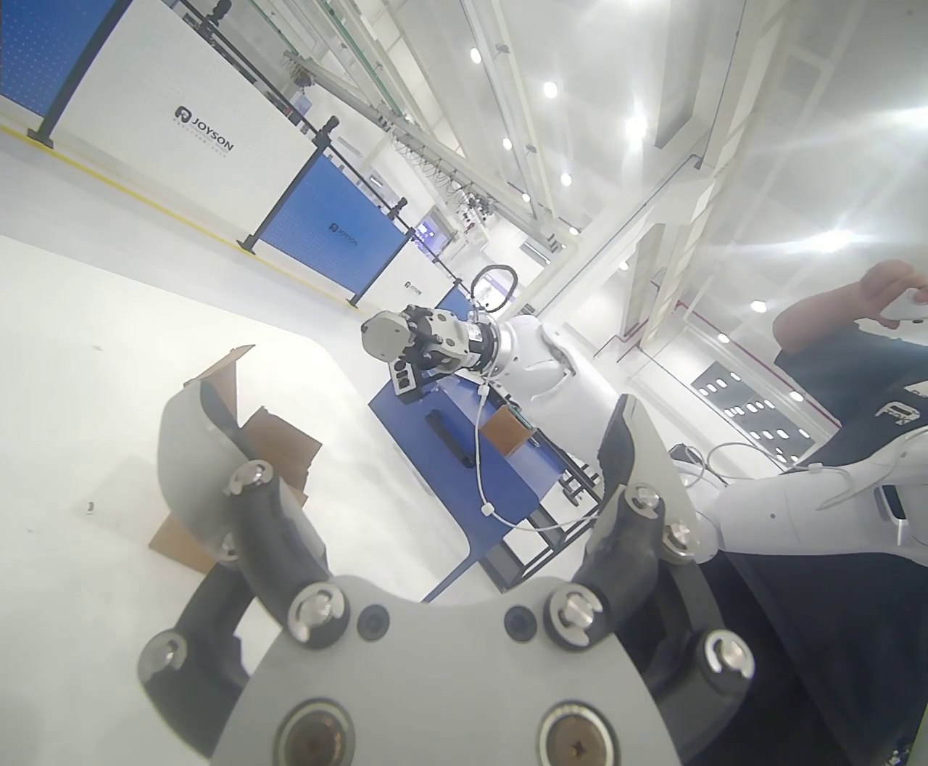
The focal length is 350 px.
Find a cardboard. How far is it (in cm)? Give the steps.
Pixel: (504, 429)
Edges: (491, 416), (520, 445)
Size in pixels = sqrt((520 - 491)**2 + (445 - 416)**2) = 41 px
Real size ~ 8.9 cm
Depth = focal length * real size / size in pixels = 350 * 8.9 / 41 = 76.0 cm
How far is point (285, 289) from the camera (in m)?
3.10
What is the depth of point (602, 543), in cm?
7.6
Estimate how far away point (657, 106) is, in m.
4.36
